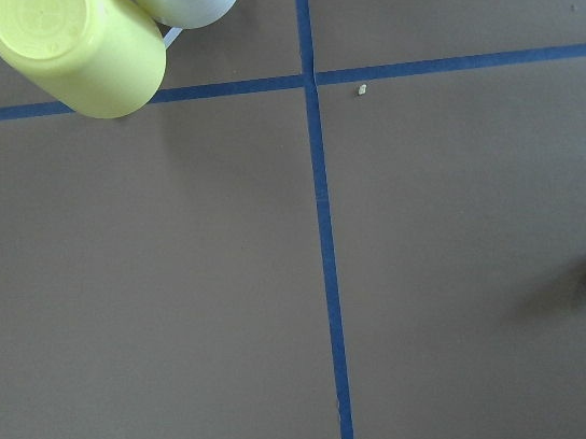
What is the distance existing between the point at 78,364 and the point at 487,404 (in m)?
0.32

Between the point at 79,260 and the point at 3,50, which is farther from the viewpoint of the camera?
the point at 79,260

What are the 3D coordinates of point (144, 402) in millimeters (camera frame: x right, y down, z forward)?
(-115, 143, 393)

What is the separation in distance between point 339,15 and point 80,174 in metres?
0.23

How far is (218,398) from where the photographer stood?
1.285 ft

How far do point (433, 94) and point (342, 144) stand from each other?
79 mm

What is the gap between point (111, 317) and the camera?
0.39 metres

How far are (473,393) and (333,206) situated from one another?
181 mm

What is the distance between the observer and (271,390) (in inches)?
15.39

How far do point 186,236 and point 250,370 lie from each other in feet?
0.38

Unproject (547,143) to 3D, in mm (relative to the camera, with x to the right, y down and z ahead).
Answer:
(194, -58, 379)

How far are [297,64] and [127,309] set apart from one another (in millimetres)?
229

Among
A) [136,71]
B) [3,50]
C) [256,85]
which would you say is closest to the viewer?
[3,50]

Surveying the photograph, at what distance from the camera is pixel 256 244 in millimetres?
385

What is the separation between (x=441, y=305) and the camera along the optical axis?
38.6 cm

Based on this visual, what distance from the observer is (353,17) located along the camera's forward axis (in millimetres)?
376

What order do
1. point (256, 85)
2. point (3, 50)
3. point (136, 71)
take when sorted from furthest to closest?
point (256, 85) > point (136, 71) > point (3, 50)

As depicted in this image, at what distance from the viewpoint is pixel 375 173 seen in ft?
1.25

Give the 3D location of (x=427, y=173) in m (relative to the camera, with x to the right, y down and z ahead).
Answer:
(0.102, -0.035, 0.381)

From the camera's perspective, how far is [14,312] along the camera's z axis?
0.39 m

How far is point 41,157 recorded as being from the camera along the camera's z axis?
1.257 ft

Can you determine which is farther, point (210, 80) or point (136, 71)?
point (210, 80)
